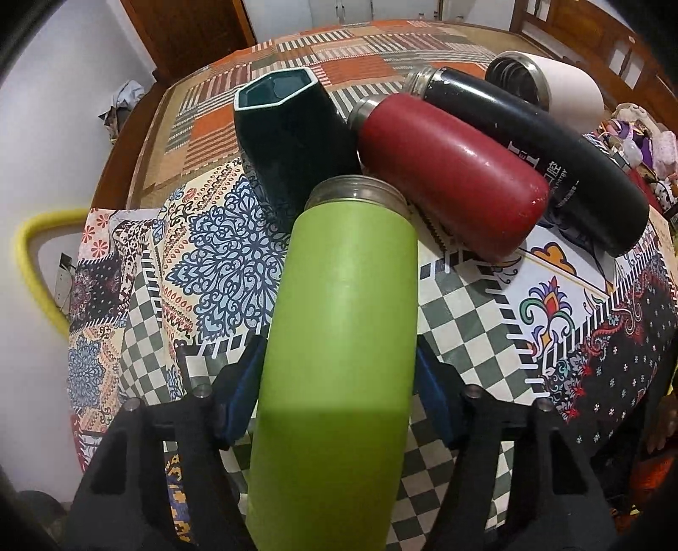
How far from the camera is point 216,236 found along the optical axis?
176mm

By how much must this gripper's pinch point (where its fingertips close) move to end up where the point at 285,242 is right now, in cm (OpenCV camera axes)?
(-3.4, -5.5, 3.4)

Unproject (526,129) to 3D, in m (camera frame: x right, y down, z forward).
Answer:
(0.115, -0.089, 0.110)

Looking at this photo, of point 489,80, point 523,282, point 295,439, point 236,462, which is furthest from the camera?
point 489,80

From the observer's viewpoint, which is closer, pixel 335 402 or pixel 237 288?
pixel 335 402

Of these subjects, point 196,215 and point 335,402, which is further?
point 196,215

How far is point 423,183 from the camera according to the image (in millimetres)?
122

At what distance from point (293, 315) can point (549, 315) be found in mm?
149

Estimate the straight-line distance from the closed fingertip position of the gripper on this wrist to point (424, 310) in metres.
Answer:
0.05

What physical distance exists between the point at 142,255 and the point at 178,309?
0.10 m

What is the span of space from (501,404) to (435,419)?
2.3cm

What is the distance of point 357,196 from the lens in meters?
0.10

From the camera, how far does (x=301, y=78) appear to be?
0.332ft

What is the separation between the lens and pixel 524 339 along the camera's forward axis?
11.9 centimetres

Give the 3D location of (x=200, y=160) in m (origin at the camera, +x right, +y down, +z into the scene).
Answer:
(-0.304, -0.248, 0.476)

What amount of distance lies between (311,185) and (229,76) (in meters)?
0.87

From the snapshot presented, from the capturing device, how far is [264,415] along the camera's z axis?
80 mm

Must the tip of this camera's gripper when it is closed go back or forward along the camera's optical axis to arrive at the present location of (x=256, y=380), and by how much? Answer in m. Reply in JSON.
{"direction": "back", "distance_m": 0.042}

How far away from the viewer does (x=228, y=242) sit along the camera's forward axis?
172mm

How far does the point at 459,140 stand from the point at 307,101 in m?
0.07

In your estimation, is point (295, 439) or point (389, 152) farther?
point (389, 152)

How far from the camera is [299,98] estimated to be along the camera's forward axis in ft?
0.30

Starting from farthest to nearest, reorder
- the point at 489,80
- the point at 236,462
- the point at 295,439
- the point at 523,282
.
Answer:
the point at 489,80 > the point at 523,282 > the point at 236,462 > the point at 295,439

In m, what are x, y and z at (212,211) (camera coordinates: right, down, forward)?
(-0.100, -0.049, 0.186)

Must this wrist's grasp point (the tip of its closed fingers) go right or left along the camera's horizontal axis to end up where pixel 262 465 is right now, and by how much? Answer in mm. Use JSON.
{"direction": "left", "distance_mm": 27}

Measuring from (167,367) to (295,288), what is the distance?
133mm

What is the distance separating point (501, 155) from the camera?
100mm
